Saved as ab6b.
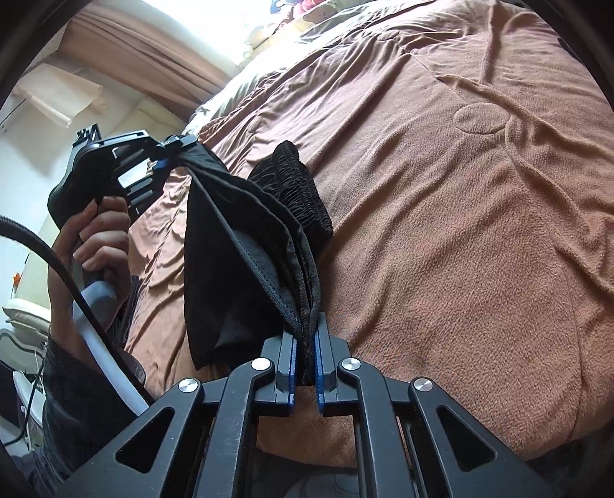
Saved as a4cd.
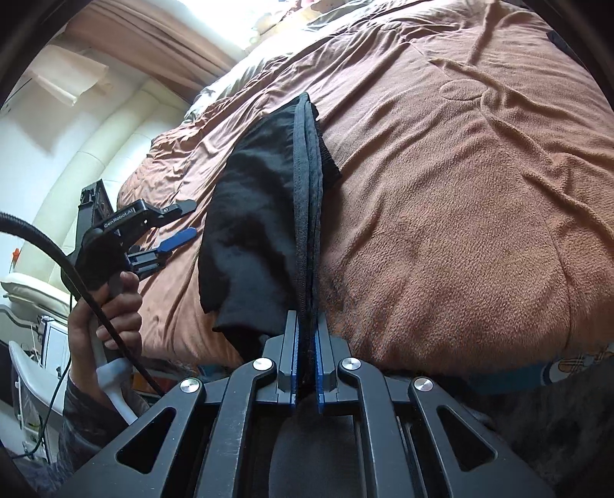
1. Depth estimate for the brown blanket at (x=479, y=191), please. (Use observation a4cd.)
I'd say 131 mm.
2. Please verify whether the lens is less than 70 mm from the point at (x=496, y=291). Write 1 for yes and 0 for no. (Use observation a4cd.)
0
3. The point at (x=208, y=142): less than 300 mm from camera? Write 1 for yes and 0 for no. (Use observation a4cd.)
0
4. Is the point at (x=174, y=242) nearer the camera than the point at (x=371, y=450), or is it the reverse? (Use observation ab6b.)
The point at (x=371, y=450) sits closer.
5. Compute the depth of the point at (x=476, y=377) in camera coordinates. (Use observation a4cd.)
I'd estimate 96 mm.
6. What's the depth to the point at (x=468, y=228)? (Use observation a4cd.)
Somewhere near 128 mm.
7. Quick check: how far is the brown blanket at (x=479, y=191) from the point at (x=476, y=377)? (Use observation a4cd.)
I get 124 mm.
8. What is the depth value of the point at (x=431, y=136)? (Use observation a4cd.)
179 mm from the camera.
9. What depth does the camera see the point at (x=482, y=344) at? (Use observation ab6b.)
95 mm.
